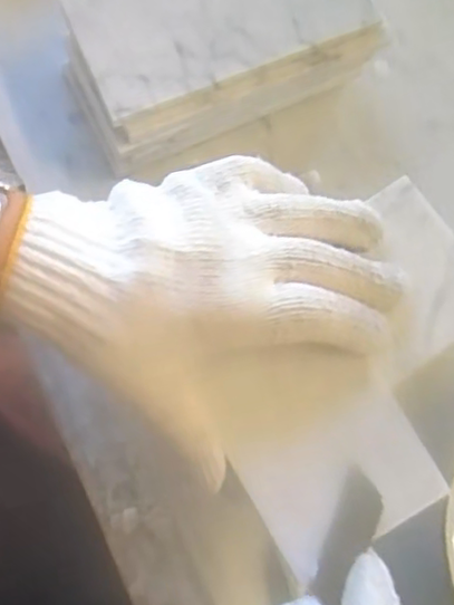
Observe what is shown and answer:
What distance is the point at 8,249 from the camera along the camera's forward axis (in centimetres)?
27.8

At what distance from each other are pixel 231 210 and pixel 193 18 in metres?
0.120

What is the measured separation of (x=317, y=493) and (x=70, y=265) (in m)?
0.141

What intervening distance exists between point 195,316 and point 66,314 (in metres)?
0.051

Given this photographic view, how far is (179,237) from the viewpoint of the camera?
29.1 cm

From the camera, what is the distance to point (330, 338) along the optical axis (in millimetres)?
314

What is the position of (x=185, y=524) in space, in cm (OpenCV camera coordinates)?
(-2.3, 11.2, 37.7)

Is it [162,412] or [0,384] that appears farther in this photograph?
[0,384]

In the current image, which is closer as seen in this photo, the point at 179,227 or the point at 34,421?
the point at 179,227

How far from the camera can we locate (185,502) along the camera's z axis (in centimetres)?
37.8

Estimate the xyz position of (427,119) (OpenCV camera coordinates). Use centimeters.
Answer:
(11.5, -10.7, 43.9)

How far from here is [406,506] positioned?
31.8cm

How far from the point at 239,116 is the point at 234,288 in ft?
0.456

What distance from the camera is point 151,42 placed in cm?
36.2

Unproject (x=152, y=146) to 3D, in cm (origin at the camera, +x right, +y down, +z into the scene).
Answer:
(-4.0, -8.2, 37.8)

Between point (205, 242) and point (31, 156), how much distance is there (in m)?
0.159

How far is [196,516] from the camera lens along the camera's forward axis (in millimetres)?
377

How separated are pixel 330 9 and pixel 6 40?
0.185m

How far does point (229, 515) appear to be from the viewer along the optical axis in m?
0.376

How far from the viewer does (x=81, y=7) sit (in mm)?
361
